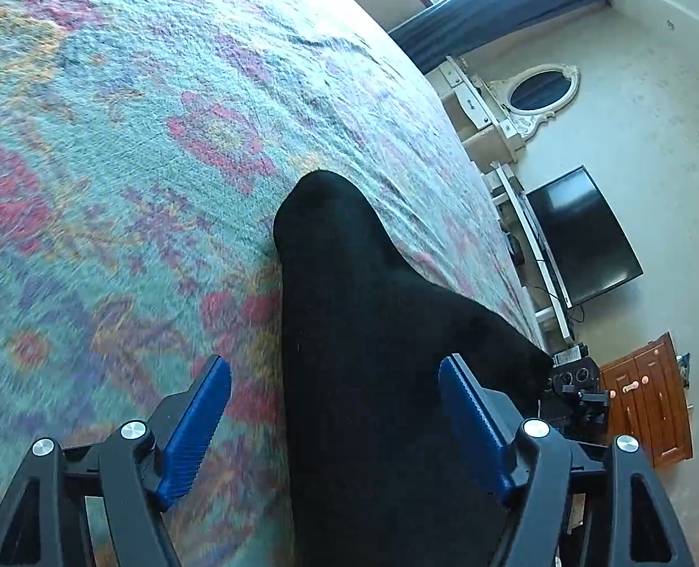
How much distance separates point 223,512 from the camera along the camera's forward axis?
102 millimetres

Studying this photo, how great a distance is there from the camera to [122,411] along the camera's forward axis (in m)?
0.091

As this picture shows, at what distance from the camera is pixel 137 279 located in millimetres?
114

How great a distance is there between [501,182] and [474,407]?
238.3 centimetres

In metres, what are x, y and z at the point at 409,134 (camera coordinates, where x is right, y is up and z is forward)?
(0.111, 0.272, 0.588)

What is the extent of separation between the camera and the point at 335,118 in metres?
0.329

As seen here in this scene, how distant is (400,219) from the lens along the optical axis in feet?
1.140

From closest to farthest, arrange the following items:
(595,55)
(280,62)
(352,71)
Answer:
(280,62) < (352,71) < (595,55)

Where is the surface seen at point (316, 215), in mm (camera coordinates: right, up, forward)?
(-18, 38, 191)

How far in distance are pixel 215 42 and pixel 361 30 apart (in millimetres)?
749

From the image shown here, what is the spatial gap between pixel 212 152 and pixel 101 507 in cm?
17.7

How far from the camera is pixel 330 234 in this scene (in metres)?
0.186

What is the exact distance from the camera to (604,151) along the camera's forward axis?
6.200 feet

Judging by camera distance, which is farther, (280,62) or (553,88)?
(553,88)

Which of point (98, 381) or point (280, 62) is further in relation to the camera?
point (280, 62)

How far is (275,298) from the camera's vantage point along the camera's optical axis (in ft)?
0.560

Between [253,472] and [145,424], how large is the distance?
6.6cm

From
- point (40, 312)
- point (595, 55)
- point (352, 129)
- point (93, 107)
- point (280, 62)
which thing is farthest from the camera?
point (595, 55)

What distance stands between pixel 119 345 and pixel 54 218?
0.054m

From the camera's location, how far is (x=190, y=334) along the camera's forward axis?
125mm

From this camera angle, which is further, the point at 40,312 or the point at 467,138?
the point at 467,138

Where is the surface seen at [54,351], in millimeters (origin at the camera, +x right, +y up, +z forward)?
(-93, -23, 79)

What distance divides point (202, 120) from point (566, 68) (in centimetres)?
332.6
